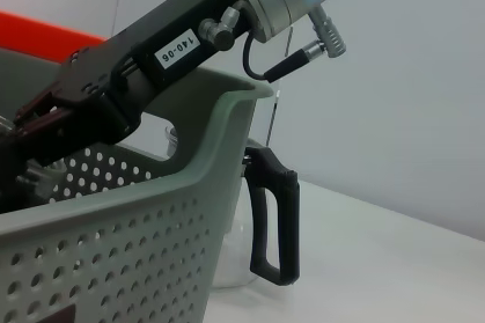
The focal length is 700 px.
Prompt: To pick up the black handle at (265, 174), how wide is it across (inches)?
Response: 1.5

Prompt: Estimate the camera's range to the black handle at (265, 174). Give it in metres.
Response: 0.555

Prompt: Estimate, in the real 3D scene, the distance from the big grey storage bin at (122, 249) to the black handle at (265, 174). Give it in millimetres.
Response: 277

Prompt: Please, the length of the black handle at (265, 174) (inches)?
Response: 4.1

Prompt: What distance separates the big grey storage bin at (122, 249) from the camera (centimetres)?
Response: 28.6

